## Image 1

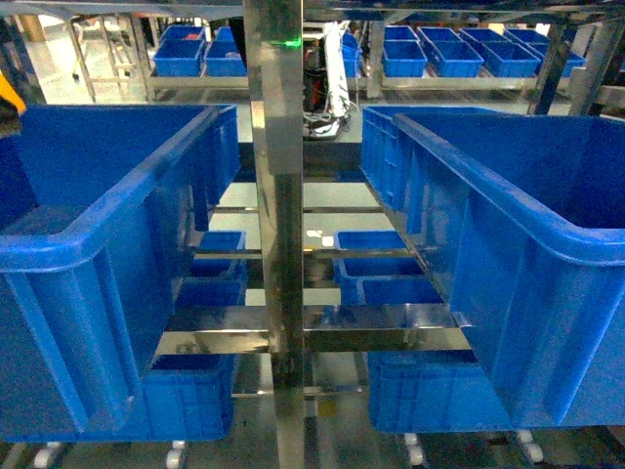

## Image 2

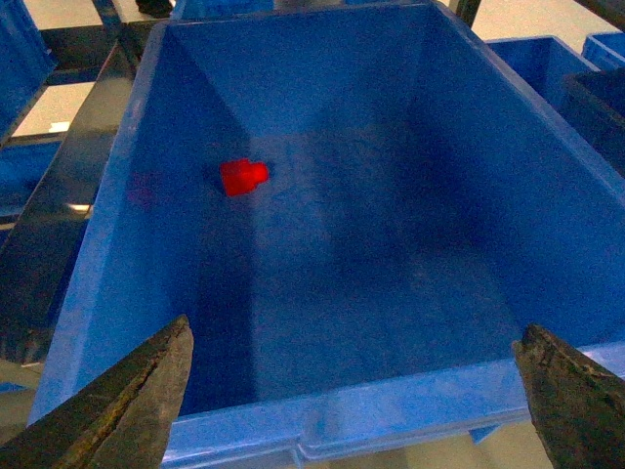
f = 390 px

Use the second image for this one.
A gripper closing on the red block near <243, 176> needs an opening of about 6.1 centimeters.
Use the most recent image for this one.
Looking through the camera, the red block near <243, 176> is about 50.1 centimeters away.
